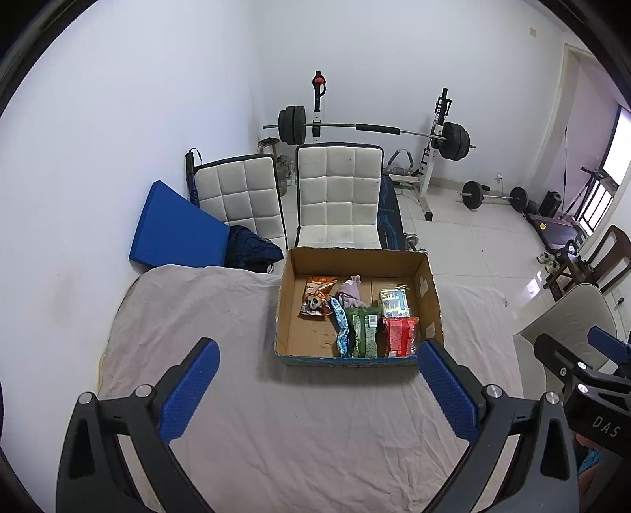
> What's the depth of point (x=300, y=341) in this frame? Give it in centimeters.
~48.2 cm
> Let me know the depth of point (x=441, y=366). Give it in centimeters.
~8.7 cm
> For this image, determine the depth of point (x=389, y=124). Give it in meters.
~1.605 m
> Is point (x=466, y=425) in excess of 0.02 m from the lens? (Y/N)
Y
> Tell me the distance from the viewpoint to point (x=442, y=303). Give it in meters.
~0.534 m
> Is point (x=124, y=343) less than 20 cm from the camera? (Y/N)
N
